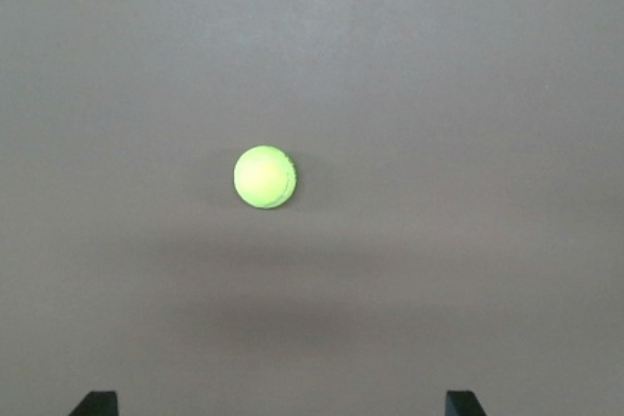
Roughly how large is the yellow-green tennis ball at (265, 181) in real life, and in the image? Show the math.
True size ≈ 6.4 cm
Endpoints: (265, 146), (265, 208)
Size in the image = 208 − 146 = 62 px
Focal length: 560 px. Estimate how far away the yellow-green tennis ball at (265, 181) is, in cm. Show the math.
Distance from the camera = focal length × true size ÷ size in the image = 560 × 6.4 ÷ 62 = 57.8 cm
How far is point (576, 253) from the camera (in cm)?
63.0
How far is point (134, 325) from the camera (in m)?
0.64
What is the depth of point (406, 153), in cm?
61.2
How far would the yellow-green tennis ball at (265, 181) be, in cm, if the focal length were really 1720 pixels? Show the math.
Distance from the camera = focal length × true size ÷ size in the image = 1720 × 6.4 ÷ 62 = 177.5 cm
